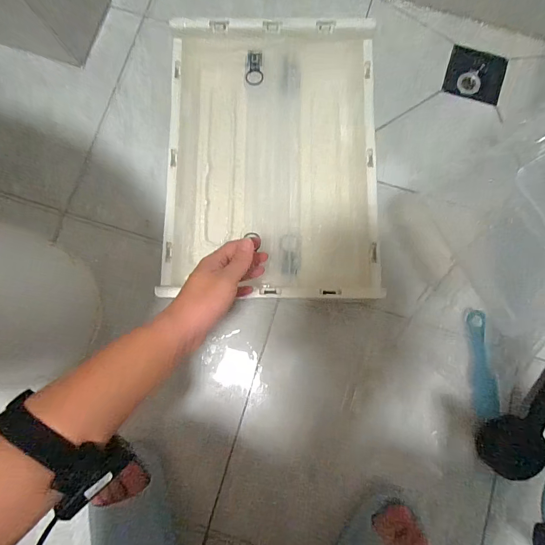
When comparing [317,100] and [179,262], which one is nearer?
[179,262]

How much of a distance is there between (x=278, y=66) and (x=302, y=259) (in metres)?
0.35

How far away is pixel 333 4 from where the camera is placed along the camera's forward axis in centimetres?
63.0

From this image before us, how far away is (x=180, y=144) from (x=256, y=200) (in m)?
0.16

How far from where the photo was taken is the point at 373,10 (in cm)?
64.5

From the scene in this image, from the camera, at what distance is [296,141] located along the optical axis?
1.820ft

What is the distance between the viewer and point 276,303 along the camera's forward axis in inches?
21.29

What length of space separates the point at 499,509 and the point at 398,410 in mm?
207

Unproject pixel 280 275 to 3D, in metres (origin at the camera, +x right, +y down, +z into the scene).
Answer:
(0.013, 0.004, 0.516)

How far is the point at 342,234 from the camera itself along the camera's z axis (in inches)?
20.97

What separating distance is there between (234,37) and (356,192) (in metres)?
0.35

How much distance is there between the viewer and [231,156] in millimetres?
581

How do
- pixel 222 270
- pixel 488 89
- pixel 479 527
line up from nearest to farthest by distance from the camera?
pixel 222 270 → pixel 479 527 → pixel 488 89

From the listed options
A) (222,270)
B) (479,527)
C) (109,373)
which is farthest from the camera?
(479,527)

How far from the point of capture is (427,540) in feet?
1.52

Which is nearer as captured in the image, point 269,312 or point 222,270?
point 222,270

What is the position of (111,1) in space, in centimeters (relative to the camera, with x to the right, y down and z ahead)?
(-32.2, -54.5, 65.0)

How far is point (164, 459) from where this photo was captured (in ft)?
1.62

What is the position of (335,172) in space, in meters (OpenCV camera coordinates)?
(0.110, -0.175, 0.565)

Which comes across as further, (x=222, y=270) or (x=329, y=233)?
(x=329, y=233)

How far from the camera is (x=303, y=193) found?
0.57m

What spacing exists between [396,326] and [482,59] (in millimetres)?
547

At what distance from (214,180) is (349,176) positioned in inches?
9.27
